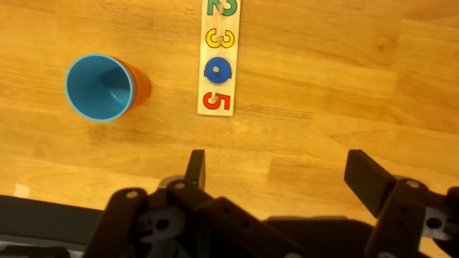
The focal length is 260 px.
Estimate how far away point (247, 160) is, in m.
0.430
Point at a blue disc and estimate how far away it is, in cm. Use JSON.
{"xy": [217, 70], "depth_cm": 38.7}
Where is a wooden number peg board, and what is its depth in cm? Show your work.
Pixel: (217, 85)
Edges: (199, 56), (237, 58)
Apparent size = √((237 - 199)² + (58 - 56)²) = 38 px
Real size ≈ 5.6 cm
Distance from the camera = focal length × real size / apparent size = 260 × 5.6 / 38 = 38.3 cm
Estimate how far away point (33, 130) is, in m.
0.429
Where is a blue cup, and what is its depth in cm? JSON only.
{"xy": [96, 88], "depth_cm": 37.7}
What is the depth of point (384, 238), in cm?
7.6
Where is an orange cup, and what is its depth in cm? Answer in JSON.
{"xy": [144, 85], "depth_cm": 37.7}
